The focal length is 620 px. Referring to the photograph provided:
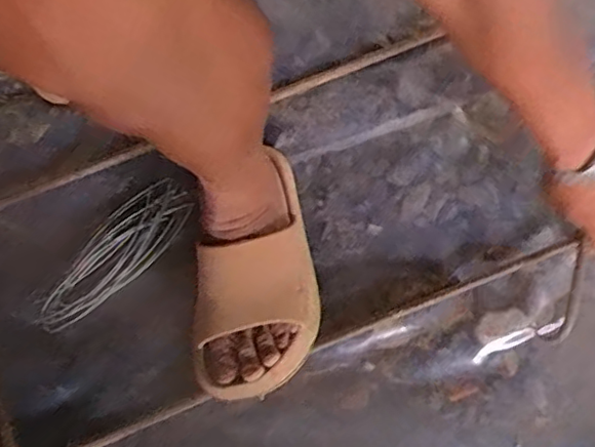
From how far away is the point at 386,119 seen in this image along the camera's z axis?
697 mm

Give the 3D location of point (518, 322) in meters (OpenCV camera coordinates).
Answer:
(0.221, 0.099, 0.626)

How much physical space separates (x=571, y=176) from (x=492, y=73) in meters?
0.175

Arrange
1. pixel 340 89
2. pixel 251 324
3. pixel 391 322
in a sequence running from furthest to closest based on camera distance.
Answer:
pixel 340 89
pixel 391 322
pixel 251 324

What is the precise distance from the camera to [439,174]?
689 mm

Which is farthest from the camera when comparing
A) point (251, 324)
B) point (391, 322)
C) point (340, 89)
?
point (340, 89)

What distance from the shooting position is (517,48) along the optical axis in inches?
14.84

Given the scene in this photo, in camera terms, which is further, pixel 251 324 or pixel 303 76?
pixel 303 76

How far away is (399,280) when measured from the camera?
650 millimetres

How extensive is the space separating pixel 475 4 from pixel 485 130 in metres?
0.343

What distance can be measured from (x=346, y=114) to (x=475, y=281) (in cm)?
23.3

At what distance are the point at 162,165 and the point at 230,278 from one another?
0.191 m

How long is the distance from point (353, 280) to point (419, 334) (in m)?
0.086

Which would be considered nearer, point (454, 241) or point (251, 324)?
point (251, 324)

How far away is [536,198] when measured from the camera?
2.177 ft

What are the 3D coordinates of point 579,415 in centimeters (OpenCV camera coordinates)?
(27.5, 18.8, 61.0)

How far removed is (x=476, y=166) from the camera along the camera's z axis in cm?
68.4

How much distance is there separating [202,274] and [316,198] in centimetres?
16.7

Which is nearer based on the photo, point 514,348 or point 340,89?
point 514,348

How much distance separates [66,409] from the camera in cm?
63.0

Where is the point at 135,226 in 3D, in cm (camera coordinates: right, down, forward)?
(-17.9, 0.3, 69.3)

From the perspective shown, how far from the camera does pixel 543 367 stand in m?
0.627

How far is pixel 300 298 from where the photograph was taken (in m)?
0.588
